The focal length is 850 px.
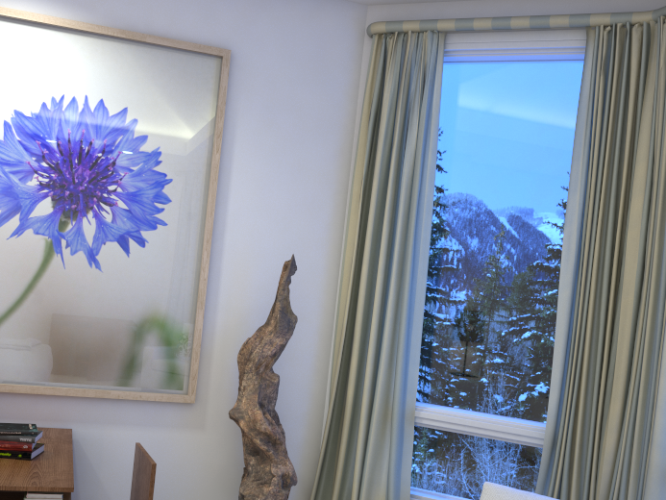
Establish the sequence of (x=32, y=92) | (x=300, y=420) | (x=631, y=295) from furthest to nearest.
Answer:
1. (x=300, y=420)
2. (x=32, y=92)
3. (x=631, y=295)

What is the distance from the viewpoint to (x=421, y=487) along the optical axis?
349 centimetres

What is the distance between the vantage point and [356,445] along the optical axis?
3575 mm

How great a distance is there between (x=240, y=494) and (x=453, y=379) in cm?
99

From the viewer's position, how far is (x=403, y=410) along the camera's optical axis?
3.48 meters

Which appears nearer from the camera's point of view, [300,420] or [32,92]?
[32,92]

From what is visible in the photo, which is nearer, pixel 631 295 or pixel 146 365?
pixel 631 295

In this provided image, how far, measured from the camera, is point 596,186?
3.26m

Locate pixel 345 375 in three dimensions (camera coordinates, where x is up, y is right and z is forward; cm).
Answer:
(-54, 5, 365)

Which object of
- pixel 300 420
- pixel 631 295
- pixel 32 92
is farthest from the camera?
pixel 300 420

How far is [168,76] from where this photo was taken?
3497 millimetres

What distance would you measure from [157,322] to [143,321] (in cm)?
5

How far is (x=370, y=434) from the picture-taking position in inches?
137

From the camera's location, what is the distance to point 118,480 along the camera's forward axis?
3431 mm

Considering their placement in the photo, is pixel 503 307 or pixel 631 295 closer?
pixel 631 295

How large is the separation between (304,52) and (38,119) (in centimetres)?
112

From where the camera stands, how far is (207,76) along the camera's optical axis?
3.54 m

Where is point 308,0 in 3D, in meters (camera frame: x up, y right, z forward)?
(1.05, -0.10, 3.68)

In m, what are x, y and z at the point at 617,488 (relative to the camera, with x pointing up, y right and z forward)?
(-0.86, 1.02, 3.00)

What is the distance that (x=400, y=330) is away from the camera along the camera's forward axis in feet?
11.5

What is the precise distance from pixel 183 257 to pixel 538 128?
1.54m

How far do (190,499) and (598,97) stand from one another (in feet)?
7.52

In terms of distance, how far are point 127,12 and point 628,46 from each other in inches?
76.2
